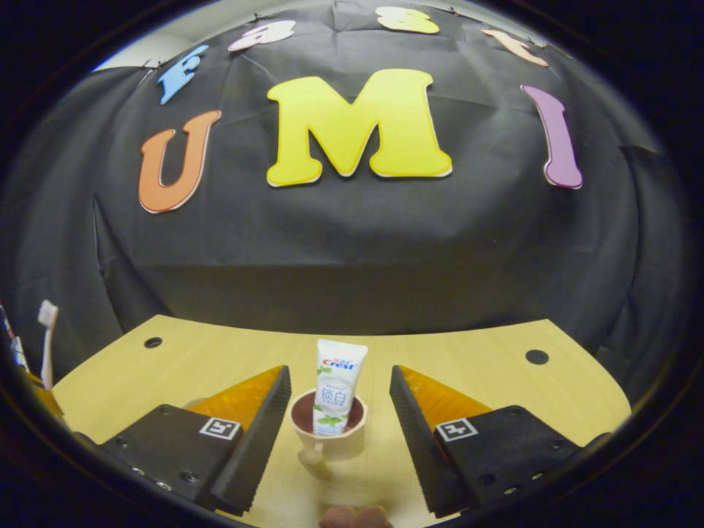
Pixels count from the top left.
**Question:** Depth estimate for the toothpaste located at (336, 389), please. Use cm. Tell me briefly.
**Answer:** The camera is 19.8 cm from the toothpaste located at (336, 389).

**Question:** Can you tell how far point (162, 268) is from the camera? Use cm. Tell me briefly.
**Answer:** Its depth is about 48.4 cm.

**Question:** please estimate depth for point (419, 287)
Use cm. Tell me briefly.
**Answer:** Around 45.4 cm.

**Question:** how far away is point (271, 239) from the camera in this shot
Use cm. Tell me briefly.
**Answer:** Maybe 44.7 cm.

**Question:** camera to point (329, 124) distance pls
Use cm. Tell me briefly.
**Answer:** It's roughly 37.7 cm from the lens.

